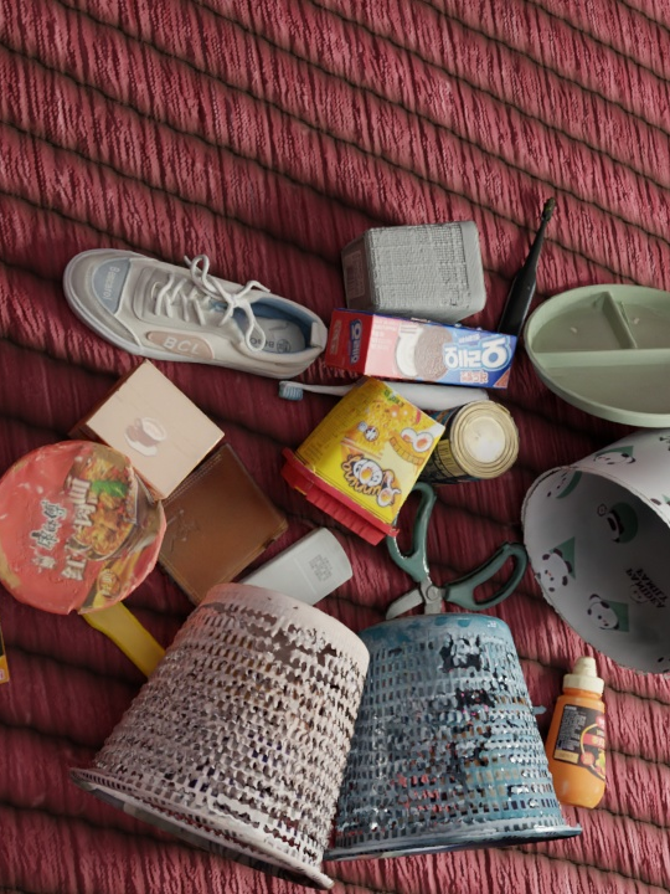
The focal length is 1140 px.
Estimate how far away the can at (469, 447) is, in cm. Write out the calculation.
Edges: (430, 455), (518, 455)
True size ≈ 8.5 cm
Size in the image = 518 - 430 = 88 px
Distance = focal length * true size / size in the image = 1140 * 8.5 / 88 = 110.1 cm
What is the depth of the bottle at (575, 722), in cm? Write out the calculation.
Edges: (579, 657), (579, 807)
True size ≈ 15.2 cm
Size in the image = 807 - 657 = 150 px
Distance = focal length * true size / size in the image = 1140 * 15.2 / 150 = 115.5 cm
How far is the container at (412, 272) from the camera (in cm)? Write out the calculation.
Edges: (342, 271), (484, 271)
True size ≈ 13.8 cm
Size in the image = 484 - 342 = 142 px
Distance = focal length * true size / size in the image = 1140 * 13.8 / 142 = 110.8 cm
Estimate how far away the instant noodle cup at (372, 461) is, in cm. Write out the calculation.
Edges: (407, 400), (324, 512)
True size ≈ 12.8 cm
Size in the image = sqrt((407 - 324)^2 + (512 - 400)^2) = 139 px
Distance = focal length * true size / size in the image = 1140 * 12.8 / 139 = 105.0 cm
